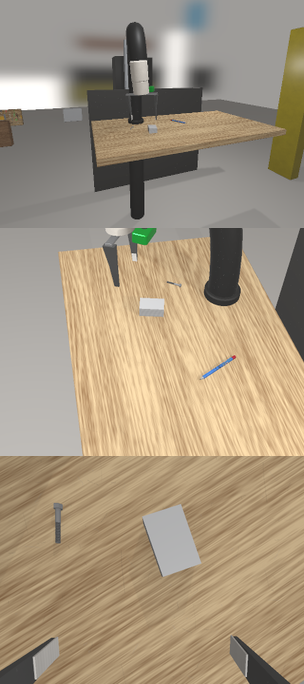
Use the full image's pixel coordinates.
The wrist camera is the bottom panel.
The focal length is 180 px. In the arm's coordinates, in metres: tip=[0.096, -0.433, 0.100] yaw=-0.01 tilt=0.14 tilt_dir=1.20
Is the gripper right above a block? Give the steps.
Block: at (171, 540)
Spot straight below the gripper: (147, 616)
Gap right in the image ≈ 0.022 m
Gap up in the image ≈ 0.074 m
Image right, in the arm's axes = (cos(yaw), sin(yaw)) = (cos(-0.01), sin(-0.01)) = (1.000, -0.010)
Image up, in the arm's axes = (-sin(yaw), cos(yaw)) = (0.010, 1.000)
Move = gap right · image right + gap up · image up = 0.022 · (1.000, -0.010) + 0.074 · (0.010, 1.000) = (0.023, 0.074) m
New position = tip + move = (0.096, -0.433) + (0.023, 0.074) = (0.119, -0.359) m
Distance to move = √(0.023² + 0.074²) = 0.077 m
Lined up (within 0.02 m)? 0.077 ≥ 0.02, so no
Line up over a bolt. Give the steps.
Bolt: at (57, 521)
Spot straight below the gripper: (147, 616)
Gap right in the image ≈ -0.086 m
Gap up in the image ≈ 0.095 m
Image right, in the arm's axes = (cos(yaw), sin(yaw)) = (cos(-0.01), sin(-0.01)) = (1.000, -0.010)
Image up, in the arm's axes = (-sin(yaw), cos(yaw)) = (0.010, 1.000)
Move = gap right · image right + gap up · image up = -0.086 · (1.000, -0.010) + 0.095 · (0.010, 1.000) = (-0.085, 0.096) m
New position = tip + move = (0.096, -0.433) + (-0.085, 0.096) = (0.011, -0.337) m
Distance to move = √((-0.085)² + 0.096²) = 0.128 m
Lined up already (within 0.02 m)? 0.128 ≥ 0.02, so no
